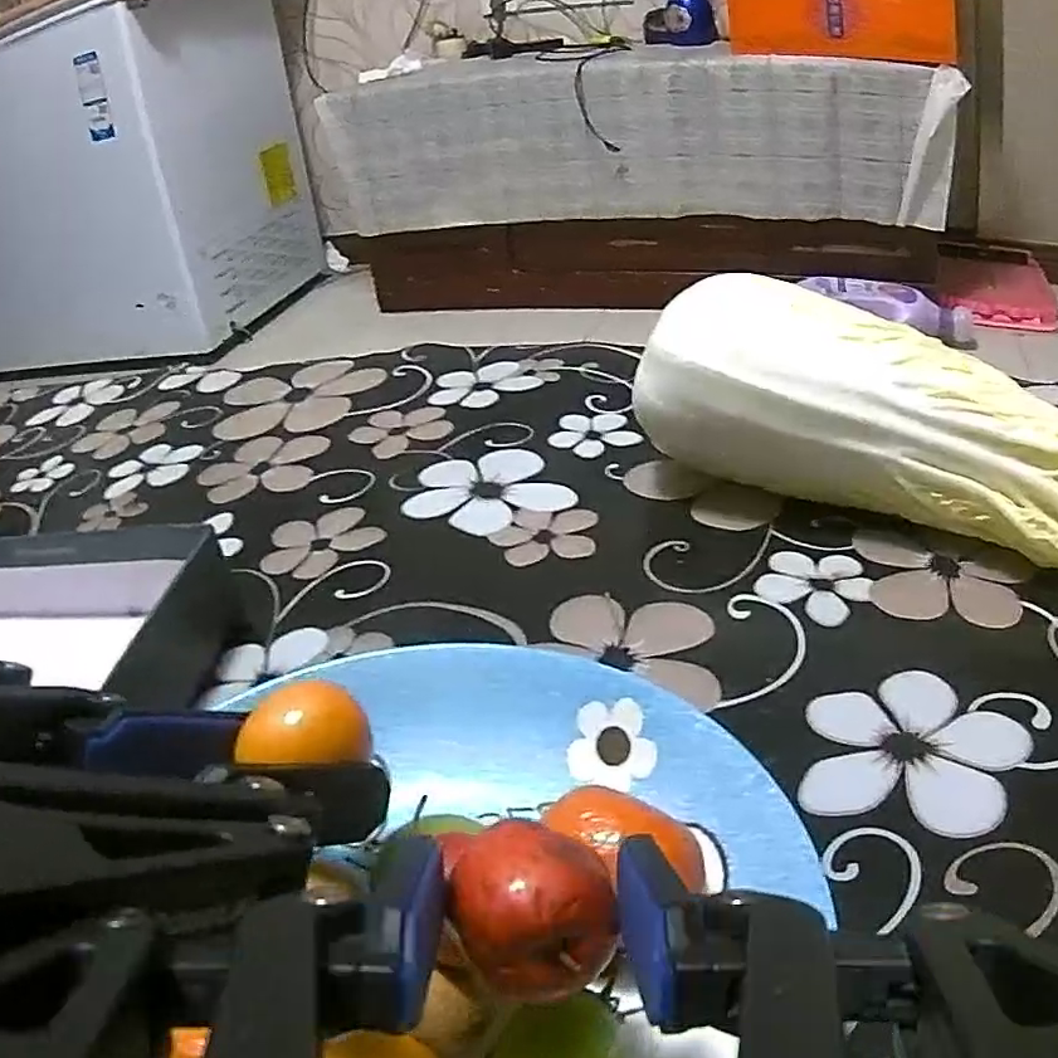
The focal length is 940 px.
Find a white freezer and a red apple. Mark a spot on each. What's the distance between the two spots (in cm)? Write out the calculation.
White freezer: at (108, 184), depth ≈ 163.7 cm
Red apple: at (536, 907), depth ≈ 13.2 cm
Offset across the image ≈ 128.6 cm
Depth offset = 163.7 − 13.2 = 150.5 cm
Straight-line distance = √(offset across the image² + depth offset²) = √(128.6² + 150.5²) = 198.0 cm
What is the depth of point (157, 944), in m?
0.083
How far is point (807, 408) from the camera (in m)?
0.331
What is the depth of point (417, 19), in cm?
183.4
